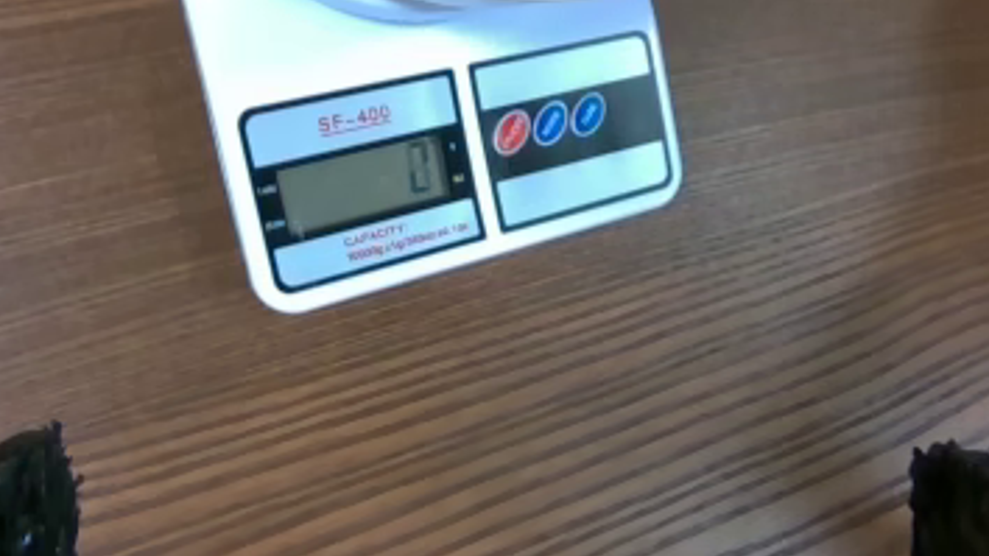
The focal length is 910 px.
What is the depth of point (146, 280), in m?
0.267
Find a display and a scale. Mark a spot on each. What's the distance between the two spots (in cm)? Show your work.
Display: pixel (381, 180), depth: about 27.8 cm
Scale: pixel (442, 135), depth: about 28.6 cm
Gap in the image plane: about 2.3 cm
Depth gap = 28.6 - 27.8 = 0.8 cm
Total distance = sqrt(gap in the image plane^2 + depth gap^2) = sqrt(2.3^2 + 0.8^2) = 2.4 cm
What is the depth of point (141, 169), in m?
0.269
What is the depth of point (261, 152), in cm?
26.3
